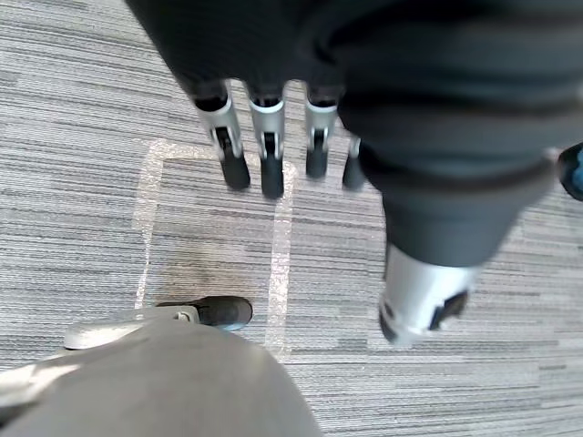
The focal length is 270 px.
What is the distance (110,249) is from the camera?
19.95 inches

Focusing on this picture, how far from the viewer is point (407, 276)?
6.5cm

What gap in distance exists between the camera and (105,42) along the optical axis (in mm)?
559

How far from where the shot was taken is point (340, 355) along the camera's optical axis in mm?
571

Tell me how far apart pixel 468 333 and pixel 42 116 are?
3.290 feet

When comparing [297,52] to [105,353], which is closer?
[297,52]

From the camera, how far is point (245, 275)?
553 mm

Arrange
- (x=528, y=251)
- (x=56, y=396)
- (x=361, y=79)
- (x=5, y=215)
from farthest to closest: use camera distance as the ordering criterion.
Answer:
1. (x=528, y=251)
2. (x=5, y=215)
3. (x=56, y=396)
4. (x=361, y=79)

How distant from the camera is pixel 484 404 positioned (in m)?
0.631

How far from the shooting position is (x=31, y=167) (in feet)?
1.624

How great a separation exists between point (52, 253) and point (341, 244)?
21.40 inches

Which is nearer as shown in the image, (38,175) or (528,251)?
(38,175)

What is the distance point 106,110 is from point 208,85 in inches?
23.25

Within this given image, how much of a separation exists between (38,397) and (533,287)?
0.952 m

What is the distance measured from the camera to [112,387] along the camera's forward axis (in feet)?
0.441

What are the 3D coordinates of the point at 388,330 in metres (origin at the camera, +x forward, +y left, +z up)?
(0.105, -0.034, -0.040)

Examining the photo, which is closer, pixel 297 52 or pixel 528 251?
pixel 297 52

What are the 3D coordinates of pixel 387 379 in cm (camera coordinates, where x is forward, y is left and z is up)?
(58.7, -18.7, -32.4)

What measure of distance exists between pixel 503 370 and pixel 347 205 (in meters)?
0.546

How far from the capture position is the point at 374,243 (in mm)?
632

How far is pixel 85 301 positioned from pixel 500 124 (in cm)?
62.2

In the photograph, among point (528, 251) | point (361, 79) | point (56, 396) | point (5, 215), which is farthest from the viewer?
point (528, 251)

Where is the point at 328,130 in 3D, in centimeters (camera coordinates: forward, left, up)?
(14.3, -1.5, 5.0)
